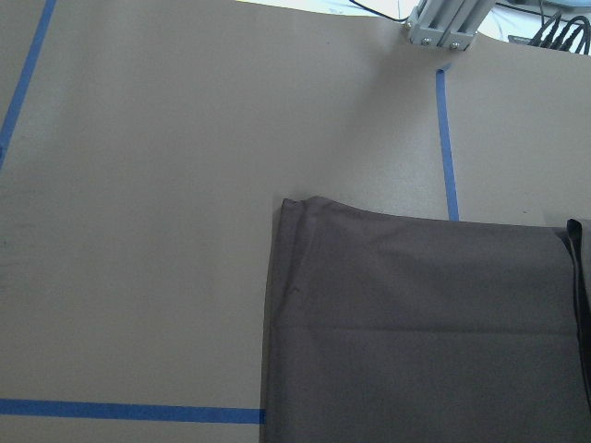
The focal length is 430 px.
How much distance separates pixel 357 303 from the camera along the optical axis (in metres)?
0.353

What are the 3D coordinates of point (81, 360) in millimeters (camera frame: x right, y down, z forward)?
(-154, 98, 309)

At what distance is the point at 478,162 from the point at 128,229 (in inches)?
13.03

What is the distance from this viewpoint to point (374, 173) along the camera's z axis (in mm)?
403

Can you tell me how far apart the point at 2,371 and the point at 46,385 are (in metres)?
0.033

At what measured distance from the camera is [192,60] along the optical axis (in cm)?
41.9

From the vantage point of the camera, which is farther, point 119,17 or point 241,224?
point 119,17

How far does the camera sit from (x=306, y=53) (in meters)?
0.442

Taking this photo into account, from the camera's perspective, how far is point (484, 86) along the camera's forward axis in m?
0.461

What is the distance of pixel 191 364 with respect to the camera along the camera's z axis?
0.318 meters

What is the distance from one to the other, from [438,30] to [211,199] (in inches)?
11.60

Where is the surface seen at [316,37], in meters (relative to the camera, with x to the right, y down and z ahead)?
(0.021, -0.197, 0.452)

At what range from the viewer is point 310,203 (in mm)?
380

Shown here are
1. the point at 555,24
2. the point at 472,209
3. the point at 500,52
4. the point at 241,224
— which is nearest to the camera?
the point at 241,224

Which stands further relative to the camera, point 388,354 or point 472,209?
point 472,209

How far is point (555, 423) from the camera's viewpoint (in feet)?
1.109

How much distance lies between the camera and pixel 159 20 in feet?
1.412

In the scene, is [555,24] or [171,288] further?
[555,24]

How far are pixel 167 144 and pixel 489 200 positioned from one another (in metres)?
0.304

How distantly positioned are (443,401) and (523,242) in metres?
0.167

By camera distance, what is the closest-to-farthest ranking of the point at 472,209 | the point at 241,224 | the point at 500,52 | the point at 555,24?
the point at 241,224, the point at 472,209, the point at 500,52, the point at 555,24

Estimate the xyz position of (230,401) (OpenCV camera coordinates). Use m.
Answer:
(-0.048, 0.129, 0.313)

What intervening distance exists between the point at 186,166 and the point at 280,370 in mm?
189
